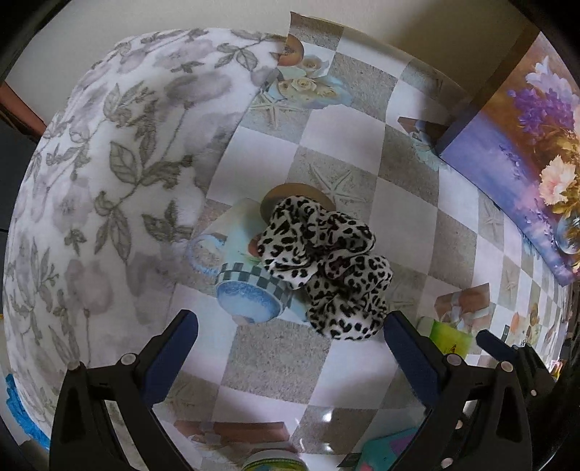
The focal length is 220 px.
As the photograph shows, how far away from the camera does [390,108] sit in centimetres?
17.2

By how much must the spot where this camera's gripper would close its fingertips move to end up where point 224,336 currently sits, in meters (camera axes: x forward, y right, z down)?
(0.009, -0.043, 0.025)

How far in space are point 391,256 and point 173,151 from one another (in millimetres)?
188

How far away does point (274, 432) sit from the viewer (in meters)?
0.135

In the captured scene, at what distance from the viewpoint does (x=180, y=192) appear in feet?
0.472

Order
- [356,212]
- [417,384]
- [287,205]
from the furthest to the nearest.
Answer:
[356,212], [287,205], [417,384]

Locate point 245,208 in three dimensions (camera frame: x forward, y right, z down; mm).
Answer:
(148, -30, -28)

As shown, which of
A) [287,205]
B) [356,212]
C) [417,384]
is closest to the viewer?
[417,384]

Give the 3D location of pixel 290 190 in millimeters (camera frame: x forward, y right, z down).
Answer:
(153, 1, -41)

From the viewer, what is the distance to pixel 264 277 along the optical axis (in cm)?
14.6

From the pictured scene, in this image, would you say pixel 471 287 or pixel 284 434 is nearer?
pixel 284 434

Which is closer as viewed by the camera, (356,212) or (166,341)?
(166,341)

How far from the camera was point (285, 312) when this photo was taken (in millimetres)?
145

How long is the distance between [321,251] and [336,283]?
0.020 m

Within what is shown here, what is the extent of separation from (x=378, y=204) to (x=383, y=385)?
5.88 inches

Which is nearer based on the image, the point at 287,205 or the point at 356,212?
the point at 287,205

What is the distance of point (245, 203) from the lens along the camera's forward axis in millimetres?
149

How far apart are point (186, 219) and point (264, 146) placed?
0.256ft

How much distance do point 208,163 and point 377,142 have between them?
0.139 m

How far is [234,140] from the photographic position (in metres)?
0.151

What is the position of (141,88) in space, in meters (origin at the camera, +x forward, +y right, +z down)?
(0.146, -0.152, -0.166)

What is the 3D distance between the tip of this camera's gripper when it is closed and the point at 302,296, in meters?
0.020

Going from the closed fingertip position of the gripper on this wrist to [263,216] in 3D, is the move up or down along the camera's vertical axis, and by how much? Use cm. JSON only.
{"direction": "up", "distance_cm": 5.6}

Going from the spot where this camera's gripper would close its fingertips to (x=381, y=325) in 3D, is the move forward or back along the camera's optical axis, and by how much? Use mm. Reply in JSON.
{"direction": "back", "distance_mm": 19}

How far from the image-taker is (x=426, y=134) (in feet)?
0.573

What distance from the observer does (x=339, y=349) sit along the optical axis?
147 millimetres

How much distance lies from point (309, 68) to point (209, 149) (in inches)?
5.06
